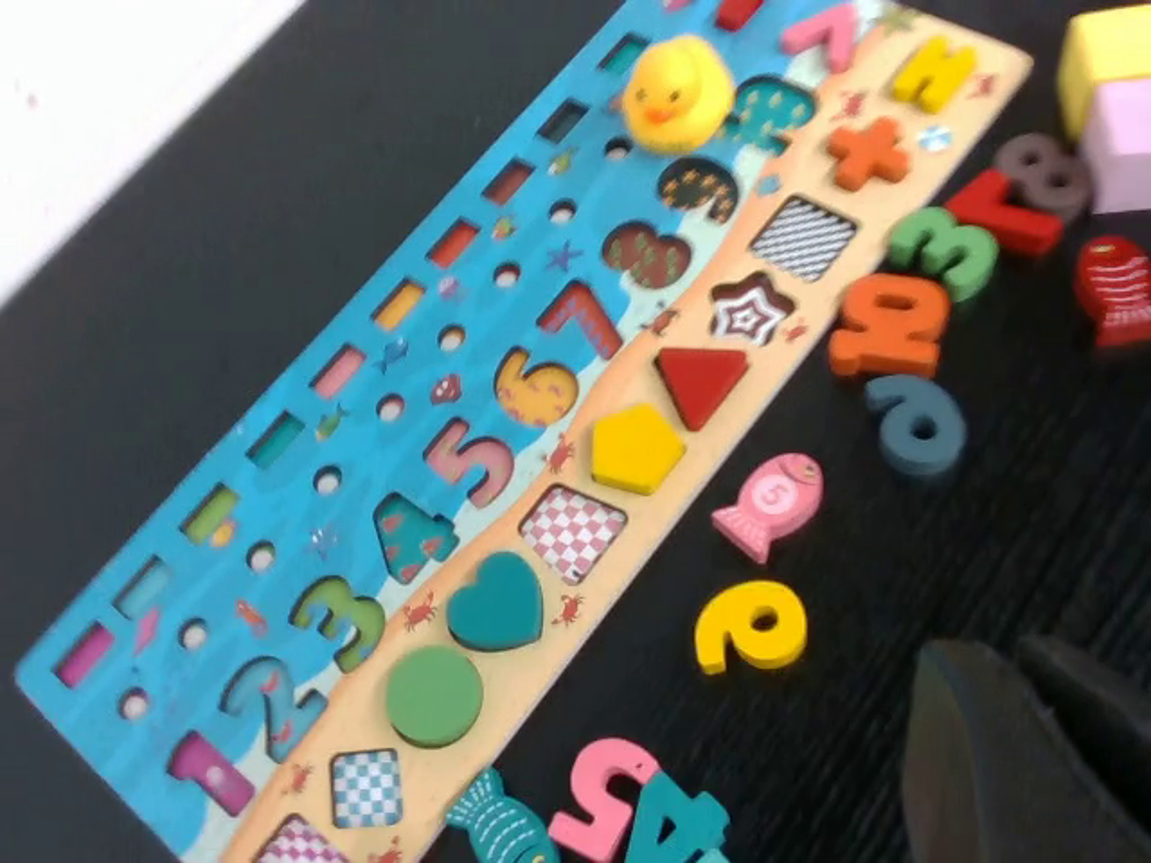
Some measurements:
The breadth of the teal heart is about 0.035 meters.
From where the picture was taken, the red triangle is about 0.422 meters away.
The width of the green circle is 0.036 meters.
Of the orange plus and the green circle, the lower depth value goes to the green circle.
Straight-line distance, the teal heart at (495, 603) to the red triangle at (702, 382): 0.116 meters.
